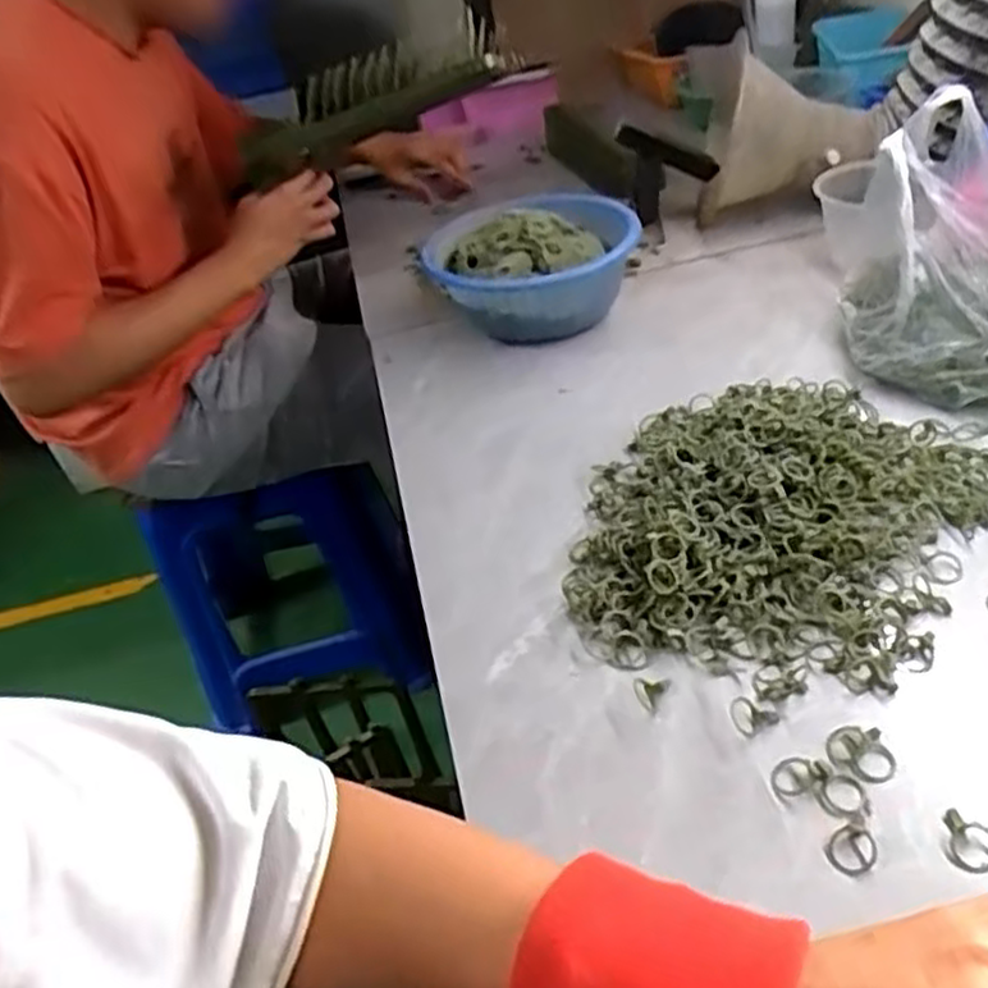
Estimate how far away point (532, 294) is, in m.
0.891
